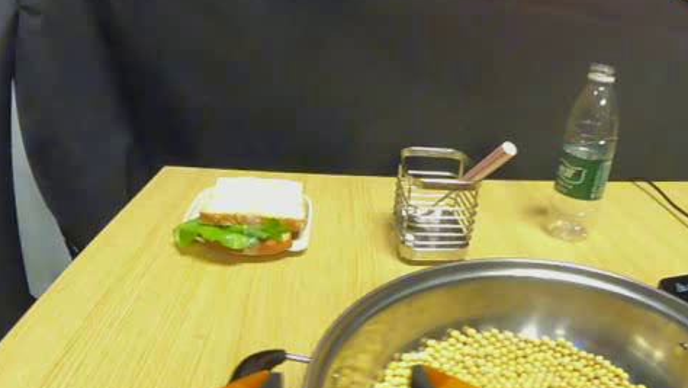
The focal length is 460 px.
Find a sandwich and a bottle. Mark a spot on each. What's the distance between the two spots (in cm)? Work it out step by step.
Sandwich: pixel (248, 220), depth ≈ 43.5 cm
Bottle: pixel (591, 137), depth ≈ 46.7 cm
Gap in the image plane ≈ 38.1 cm
Depth gap = 46.7 − 43.5 = 3.2 cm
Total distance = √(gap in the image plane² + depth gap²) = √(38.1² + 3.2²) = 38.2 cm
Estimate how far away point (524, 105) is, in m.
0.727
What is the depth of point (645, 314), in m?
0.262
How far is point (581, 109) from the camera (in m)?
0.478
